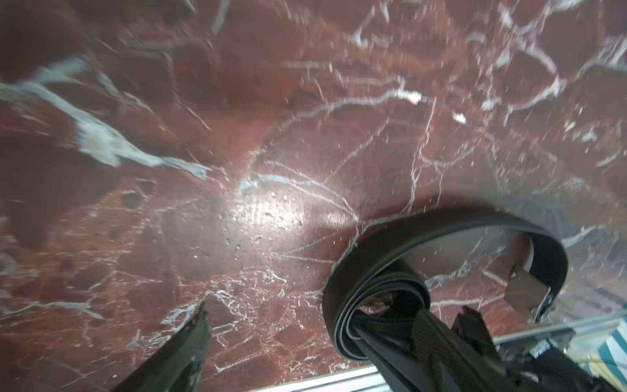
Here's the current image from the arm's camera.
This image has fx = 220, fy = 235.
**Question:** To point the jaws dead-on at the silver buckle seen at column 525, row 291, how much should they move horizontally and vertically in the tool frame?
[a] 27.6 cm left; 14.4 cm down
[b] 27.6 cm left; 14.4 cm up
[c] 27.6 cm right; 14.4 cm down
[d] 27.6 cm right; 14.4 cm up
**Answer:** c

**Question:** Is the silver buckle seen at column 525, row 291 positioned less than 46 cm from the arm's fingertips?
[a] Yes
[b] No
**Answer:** a

